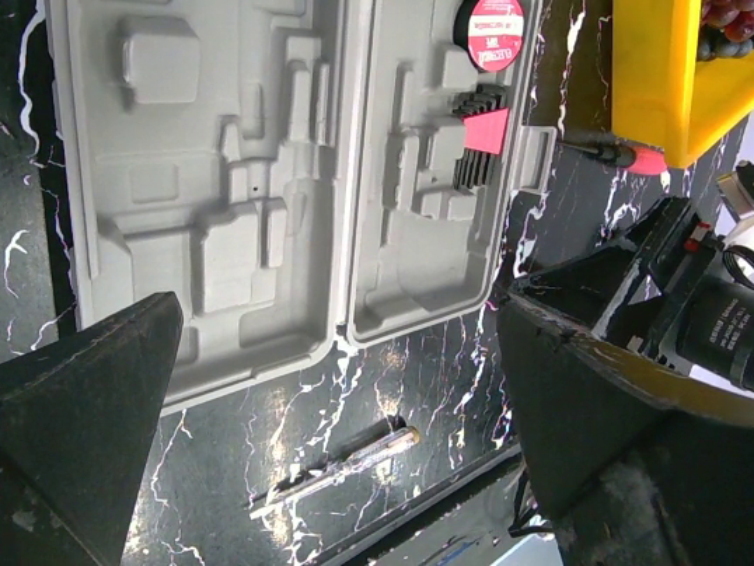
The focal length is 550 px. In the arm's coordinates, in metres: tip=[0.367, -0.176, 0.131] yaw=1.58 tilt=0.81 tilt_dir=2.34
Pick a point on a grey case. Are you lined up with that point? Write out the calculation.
Grey case: at (259, 83)
Going straight down, the gripper lands at: (177, 207)
Gap right in the picture ≈ 0.040 m
Gap up in the picture ≈ 0.050 m
Picture right, in the arm's axes = (cos(yaw), sin(yaw)) = (cos(1.58), sin(1.58)) = (-0.009, 1.000)
Picture up, in the arm's axes = (-sin(yaw), cos(yaw)) = (-1.000, -0.009)
Move = gap right · picture right + gap up · picture up = 0.040 · (-0.009, 1.000) + 0.050 · (-1.000, -0.009) = (-0.050, 0.040) m
New position = tip + move = (0.367, -0.176) + (-0.050, 0.040) = (0.317, -0.136) m
Length of the move = √((-0.050)² + 0.040²) = 0.064 m
Lined up (within 0.02 m)? 0.064 ≥ 0.02, so no
